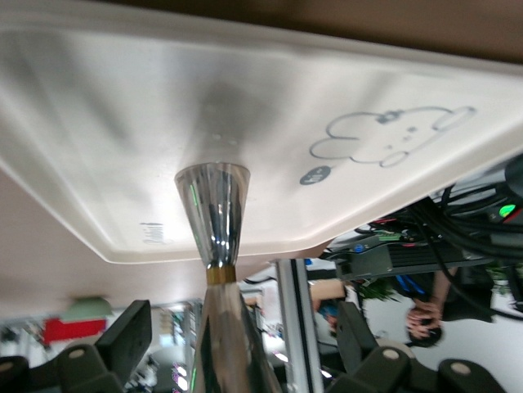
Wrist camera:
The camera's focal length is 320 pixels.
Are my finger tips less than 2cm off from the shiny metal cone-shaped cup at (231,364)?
No
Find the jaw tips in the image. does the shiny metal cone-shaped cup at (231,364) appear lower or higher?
Lower
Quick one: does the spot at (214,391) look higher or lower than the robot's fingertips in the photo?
Lower
